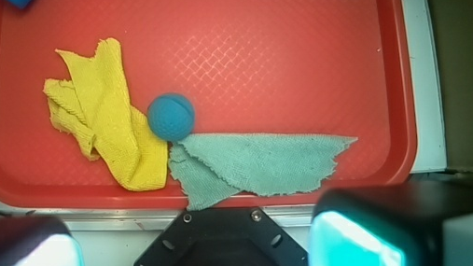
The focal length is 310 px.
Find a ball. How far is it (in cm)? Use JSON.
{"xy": [171, 116], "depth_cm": 25.8}
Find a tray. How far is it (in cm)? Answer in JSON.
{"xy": [223, 3], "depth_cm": 30.2}
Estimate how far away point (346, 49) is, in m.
0.30
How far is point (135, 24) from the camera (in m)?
0.30
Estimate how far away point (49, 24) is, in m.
0.29
